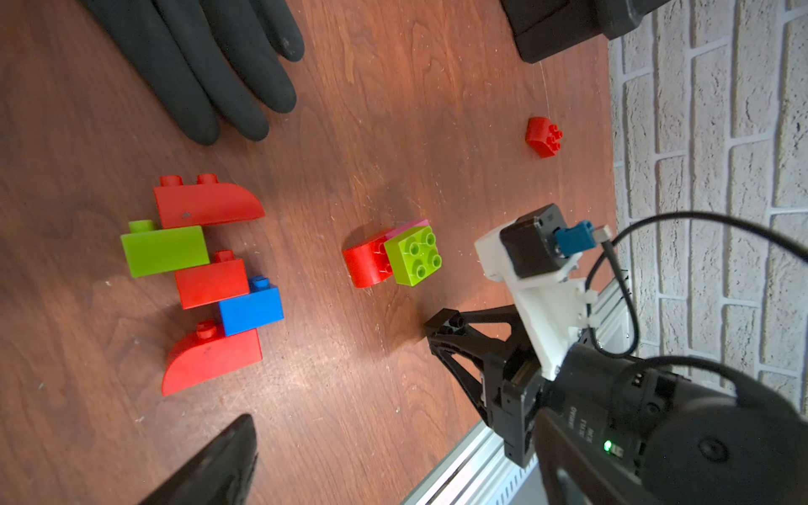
Relative to the fingertips, is the red rounded brick seen at (368, 264) or the black glove seen at (195, 65) nearer? Reply in plain English.
Between the black glove seen at (195, 65) and the red rounded brick seen at (368, 264), the end-of-arm tool is nearest to the red rounded brick.
